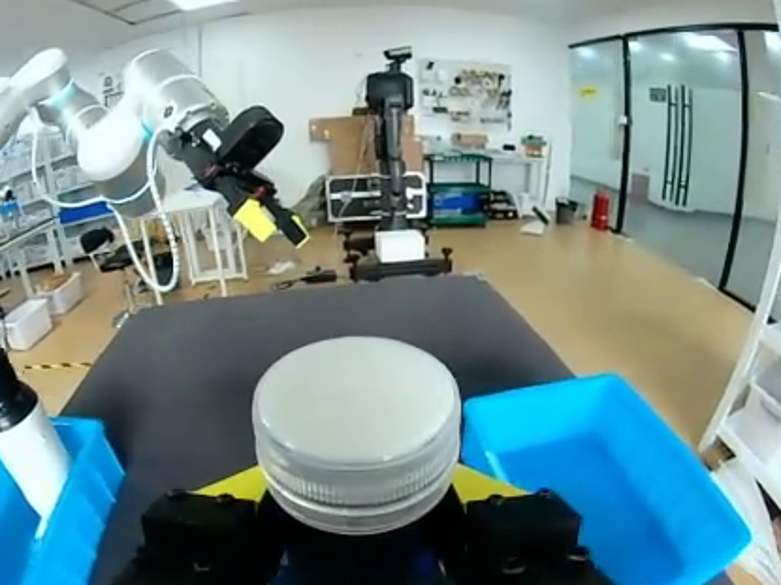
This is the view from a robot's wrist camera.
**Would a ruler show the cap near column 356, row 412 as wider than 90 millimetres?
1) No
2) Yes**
1

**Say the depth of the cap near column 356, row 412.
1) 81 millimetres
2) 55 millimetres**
1

